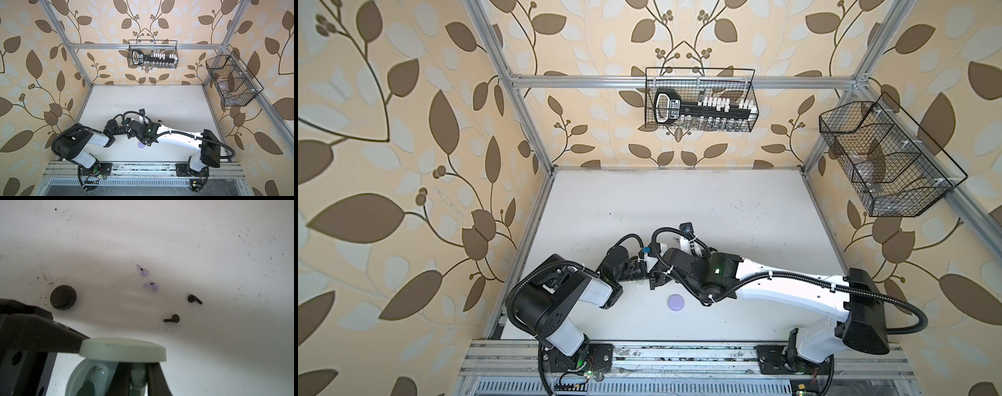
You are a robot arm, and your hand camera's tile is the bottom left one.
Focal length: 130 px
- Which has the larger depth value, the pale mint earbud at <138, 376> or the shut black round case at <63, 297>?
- the shut black round case
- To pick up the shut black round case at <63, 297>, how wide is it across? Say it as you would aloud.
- five centimetres
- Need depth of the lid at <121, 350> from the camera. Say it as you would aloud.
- seven centimetres
